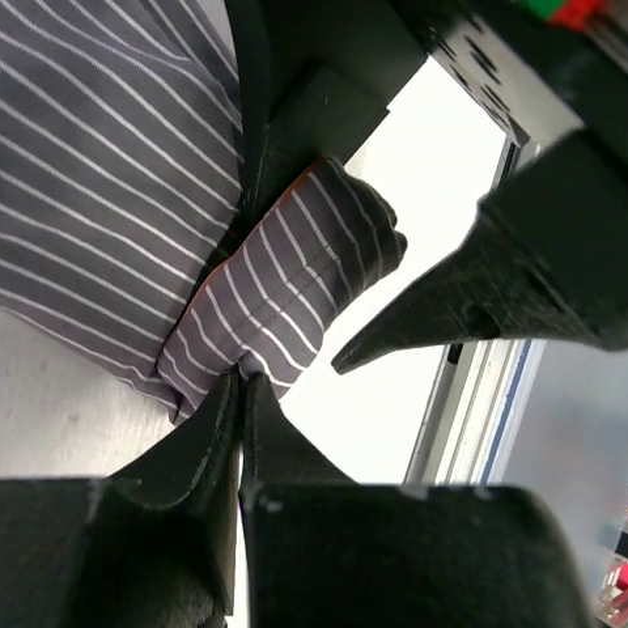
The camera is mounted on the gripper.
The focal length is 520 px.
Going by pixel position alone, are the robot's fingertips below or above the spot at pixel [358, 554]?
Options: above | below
above
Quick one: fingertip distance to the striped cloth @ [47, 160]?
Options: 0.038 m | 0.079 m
0.079 m
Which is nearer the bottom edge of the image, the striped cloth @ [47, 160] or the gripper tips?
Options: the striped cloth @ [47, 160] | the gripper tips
the gripper tips
